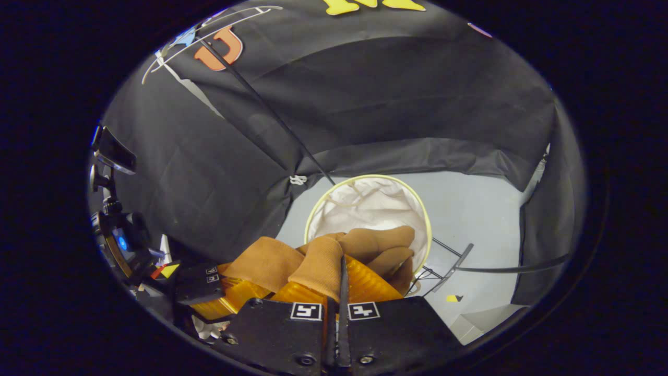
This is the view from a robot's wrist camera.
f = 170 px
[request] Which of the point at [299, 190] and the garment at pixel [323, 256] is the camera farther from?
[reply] the point at [299, 190]
